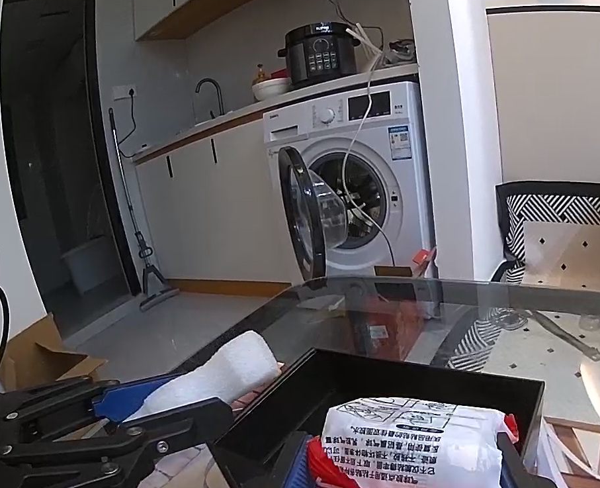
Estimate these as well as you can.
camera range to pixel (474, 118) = 122 centimetres.
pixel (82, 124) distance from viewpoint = 221 centimetres.
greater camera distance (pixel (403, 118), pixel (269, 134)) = Pixel (269, 134).
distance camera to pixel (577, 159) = 135 centimetres.
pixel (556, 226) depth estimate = 146 centimetres.
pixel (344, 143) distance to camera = 134 centimetres.
